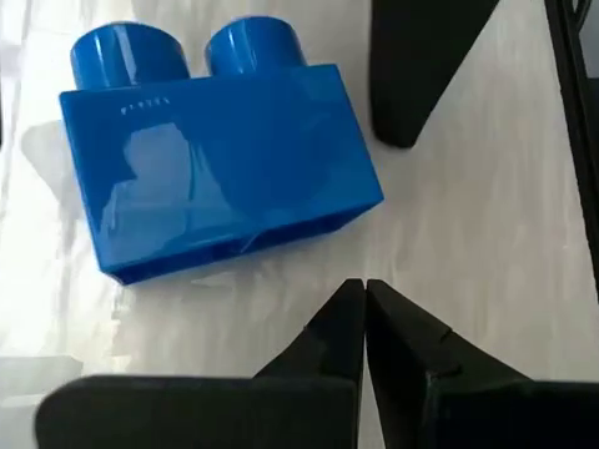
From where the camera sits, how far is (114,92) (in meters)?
0.09

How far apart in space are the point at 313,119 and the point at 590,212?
0.450 ft

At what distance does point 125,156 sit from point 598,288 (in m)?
0.18

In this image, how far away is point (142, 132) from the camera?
91 mm

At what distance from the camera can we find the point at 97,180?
0.09m

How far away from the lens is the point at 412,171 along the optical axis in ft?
0.47

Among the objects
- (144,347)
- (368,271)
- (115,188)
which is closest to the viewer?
(115,188)

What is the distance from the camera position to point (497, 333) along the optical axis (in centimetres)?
13.9

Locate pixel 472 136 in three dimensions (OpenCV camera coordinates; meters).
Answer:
(0.068, -0.034, 0.155)

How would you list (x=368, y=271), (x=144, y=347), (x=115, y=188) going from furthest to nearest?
(x=368, y=271) → (x=144, y=347) → (x=115, y=188)

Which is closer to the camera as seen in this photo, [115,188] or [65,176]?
[115,188]

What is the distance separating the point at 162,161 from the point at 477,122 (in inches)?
4.87

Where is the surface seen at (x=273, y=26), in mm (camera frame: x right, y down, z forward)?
(-7, -53, 108)

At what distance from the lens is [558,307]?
0.490ft

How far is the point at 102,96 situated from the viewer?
9.0cm

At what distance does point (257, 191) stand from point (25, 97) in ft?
0.24

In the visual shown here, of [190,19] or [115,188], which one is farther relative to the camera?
[190,19]

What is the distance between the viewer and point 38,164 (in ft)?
0.36

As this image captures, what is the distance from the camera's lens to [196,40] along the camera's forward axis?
5.15 inches

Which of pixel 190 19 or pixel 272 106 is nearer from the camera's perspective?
pixel 272 106

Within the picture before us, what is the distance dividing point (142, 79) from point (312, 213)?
0.167 ft

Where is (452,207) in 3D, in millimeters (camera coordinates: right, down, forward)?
(56, -6, 145)
